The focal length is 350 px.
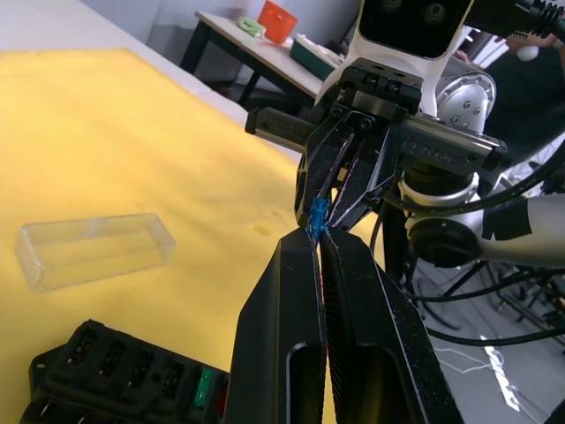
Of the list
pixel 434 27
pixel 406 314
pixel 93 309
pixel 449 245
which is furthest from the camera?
pixel 449 245

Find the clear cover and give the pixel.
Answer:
(94, 249)

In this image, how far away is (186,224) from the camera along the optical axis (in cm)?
31.9

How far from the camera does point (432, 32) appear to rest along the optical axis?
0.495 ft

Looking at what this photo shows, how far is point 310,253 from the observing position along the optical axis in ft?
0.251

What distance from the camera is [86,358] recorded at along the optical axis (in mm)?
164

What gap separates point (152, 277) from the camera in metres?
0.256

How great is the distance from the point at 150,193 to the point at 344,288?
29.2 centimetres

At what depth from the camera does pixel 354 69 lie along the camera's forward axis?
0.533 ft

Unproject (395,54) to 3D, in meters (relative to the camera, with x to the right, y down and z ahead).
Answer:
(0.054, -0.074, 0.164)

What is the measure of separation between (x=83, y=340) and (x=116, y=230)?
0.113 meters

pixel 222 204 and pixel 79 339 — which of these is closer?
pixel 79 339

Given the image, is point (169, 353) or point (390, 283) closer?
point (390, 283)

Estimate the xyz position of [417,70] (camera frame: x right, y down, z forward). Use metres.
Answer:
(0.065, -0.067, 0.166)

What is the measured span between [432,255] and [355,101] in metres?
0.232

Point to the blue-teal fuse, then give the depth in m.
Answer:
(316, 215), 0.104 m

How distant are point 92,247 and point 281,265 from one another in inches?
8.62

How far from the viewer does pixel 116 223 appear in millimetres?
266

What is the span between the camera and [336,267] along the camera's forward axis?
7.3cm
